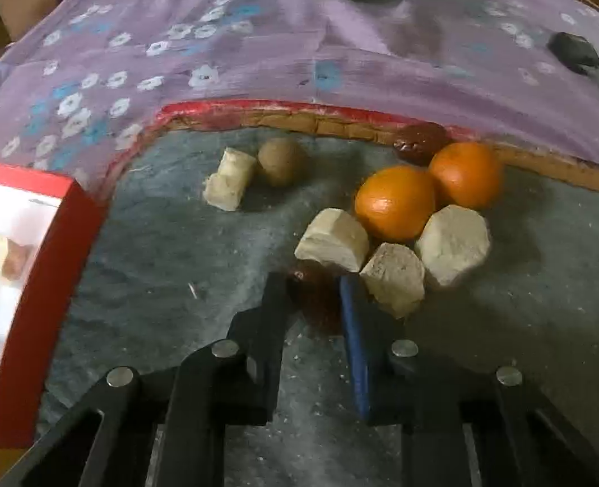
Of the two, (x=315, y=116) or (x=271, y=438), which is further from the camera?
(x=315, y=116)

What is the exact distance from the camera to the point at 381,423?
7.0cm

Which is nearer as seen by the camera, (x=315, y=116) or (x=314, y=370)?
(x=314, y=370)

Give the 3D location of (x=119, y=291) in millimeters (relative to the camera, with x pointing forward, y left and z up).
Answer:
(135, 78, -23)

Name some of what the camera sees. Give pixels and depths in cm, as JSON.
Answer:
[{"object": "grey mat", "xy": [181, 263], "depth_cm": 14.2}, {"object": "dark red date", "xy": [319, 305], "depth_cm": 12.2}, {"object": "red-rimmed white box", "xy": [52, 230], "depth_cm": 11.5}, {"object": "purple flowered cloth", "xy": [260, 61], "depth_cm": 20.5}, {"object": "brown round fruit", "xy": [282, 161], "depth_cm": 14.4}]

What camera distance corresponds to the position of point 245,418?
71 millimetres

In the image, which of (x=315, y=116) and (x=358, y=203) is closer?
(x=358, y=203)

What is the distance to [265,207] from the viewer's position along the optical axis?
0.152m

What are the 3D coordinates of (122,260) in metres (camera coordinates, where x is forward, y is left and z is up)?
(0.141, 0.080, -0.010)

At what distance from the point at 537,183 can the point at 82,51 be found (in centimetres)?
37.7

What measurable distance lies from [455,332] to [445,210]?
0.165ft

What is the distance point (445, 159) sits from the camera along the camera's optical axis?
5.26 inches

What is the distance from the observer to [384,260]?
12.3 cm

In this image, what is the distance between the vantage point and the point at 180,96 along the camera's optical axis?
197 millimetres

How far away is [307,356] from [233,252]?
0.172 ft

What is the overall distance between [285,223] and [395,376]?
0.086 m

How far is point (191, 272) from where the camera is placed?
14.0cm

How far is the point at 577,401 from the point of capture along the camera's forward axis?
10.8cm
